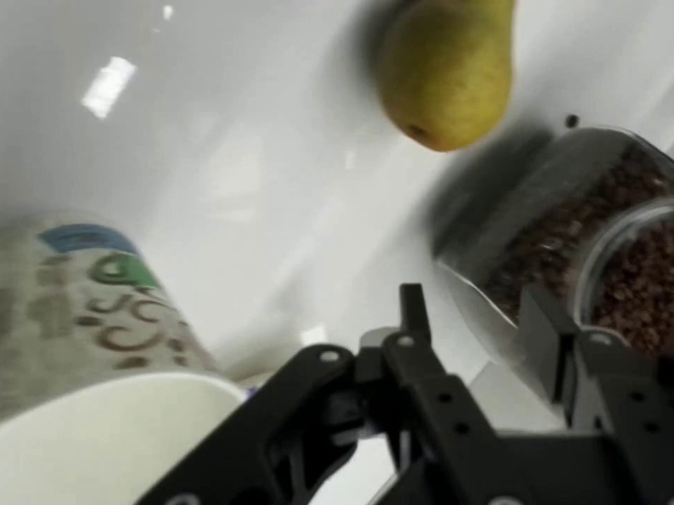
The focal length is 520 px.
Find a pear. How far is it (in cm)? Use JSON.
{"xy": [443, 67], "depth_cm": 21.3}
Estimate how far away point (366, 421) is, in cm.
12.0
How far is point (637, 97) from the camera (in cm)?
40.7
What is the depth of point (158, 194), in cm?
23.7
